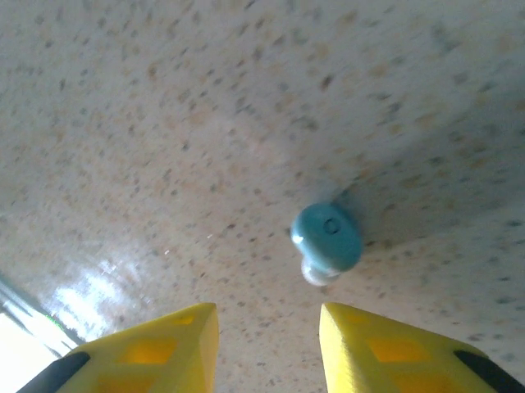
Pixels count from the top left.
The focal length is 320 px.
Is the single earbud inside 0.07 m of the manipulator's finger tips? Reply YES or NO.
YES
